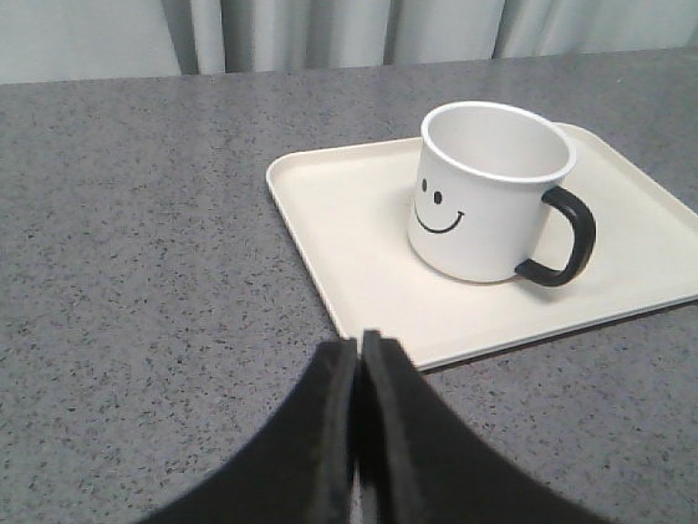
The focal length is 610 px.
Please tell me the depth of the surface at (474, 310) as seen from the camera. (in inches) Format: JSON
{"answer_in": 14.6}
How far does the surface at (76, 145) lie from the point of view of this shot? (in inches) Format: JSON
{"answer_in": 18.6}
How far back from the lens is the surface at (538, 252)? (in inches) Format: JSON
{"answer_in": 16.4}
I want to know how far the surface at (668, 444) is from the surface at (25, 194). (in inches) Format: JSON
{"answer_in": 16.6}
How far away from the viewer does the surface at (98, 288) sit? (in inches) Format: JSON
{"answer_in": 14.2}
